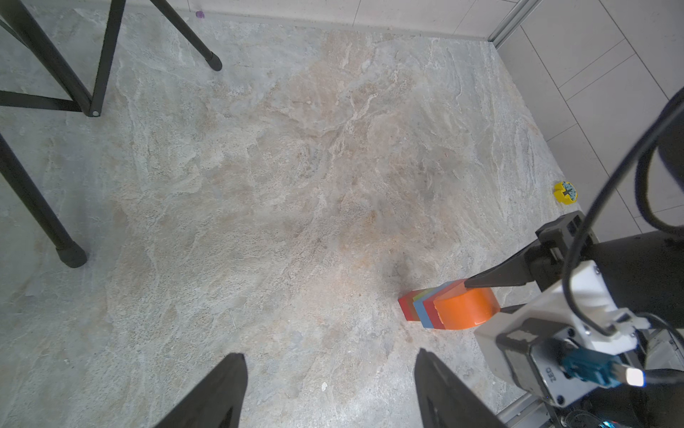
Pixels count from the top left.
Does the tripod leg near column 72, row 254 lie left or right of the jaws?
Relative to the gripper, the tripod leg near column 72, row 254 is on the left.
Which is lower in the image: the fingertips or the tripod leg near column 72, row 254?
In the image, the fingertips appear lower than the tripod leg near column 72, row 254.
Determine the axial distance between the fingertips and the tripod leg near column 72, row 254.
Along where the gripper points, the separation between its tips and the tripod leg near column 72, row 254 is 140 millimetres.
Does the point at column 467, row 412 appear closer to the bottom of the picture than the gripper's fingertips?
Yes.
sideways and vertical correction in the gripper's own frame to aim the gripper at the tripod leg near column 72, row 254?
Aligning the claw with the tripod leg near column 72, row 254 in the gripper's frame takes 263 millimetres to the left and 45 millimetres down.
